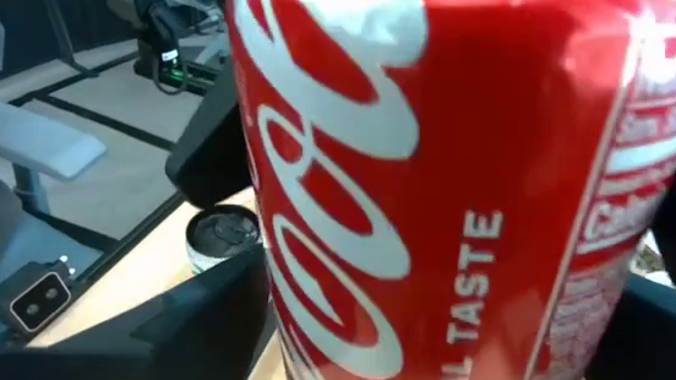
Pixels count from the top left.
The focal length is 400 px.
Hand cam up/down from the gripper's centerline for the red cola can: up
